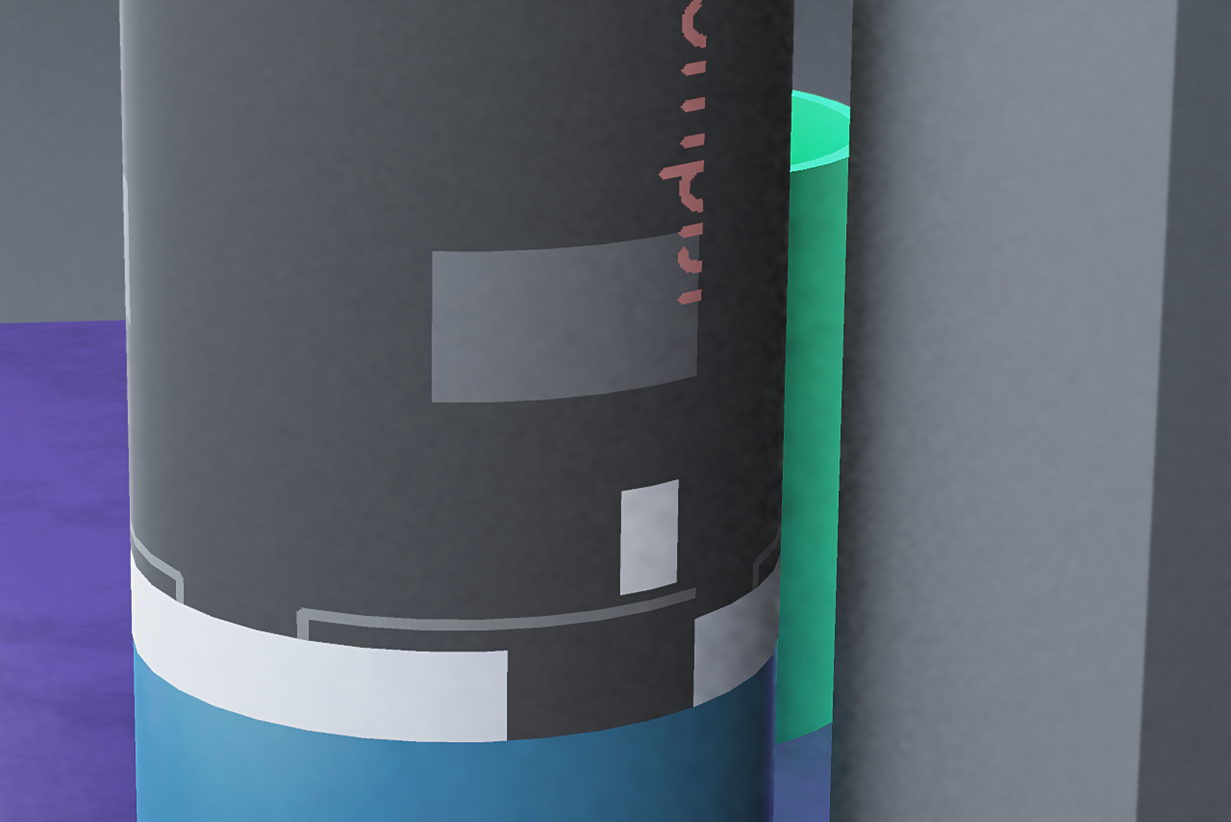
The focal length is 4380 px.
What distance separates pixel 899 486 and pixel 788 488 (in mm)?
118

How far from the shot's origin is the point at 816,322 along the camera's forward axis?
2.146 ft

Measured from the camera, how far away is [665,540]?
560 mm

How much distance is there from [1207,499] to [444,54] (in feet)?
0.578

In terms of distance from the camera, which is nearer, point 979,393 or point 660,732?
point 979,393

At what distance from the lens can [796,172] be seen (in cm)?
64.4

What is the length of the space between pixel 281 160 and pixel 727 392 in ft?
0.218

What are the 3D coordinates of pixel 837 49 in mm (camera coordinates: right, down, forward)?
(51, -83, 1013)

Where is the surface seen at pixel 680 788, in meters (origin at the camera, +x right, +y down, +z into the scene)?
(0.008, 0.049, 0.573)

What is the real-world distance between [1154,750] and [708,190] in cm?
17.9

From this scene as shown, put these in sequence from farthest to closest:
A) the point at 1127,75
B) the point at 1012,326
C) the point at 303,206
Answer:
the point at 303,206
the point at 1012,326
the point at 1127,75

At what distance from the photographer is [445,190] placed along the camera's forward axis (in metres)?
0.537

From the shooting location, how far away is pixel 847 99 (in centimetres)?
101.7

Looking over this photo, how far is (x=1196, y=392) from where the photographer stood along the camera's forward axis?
377 mm

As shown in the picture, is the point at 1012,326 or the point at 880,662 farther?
the point at 880,662

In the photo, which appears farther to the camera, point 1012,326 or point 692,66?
point 692,66

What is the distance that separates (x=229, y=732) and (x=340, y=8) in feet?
0.325

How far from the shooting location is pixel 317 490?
55.1 cm

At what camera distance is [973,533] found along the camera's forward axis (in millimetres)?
481

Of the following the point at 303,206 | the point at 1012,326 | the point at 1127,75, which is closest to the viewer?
the point at 1127,75

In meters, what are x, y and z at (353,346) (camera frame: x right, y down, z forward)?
(-0.033, -0.008, 0.544)

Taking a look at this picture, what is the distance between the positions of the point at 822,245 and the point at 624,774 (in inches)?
4.52

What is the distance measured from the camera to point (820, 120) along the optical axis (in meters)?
0.687
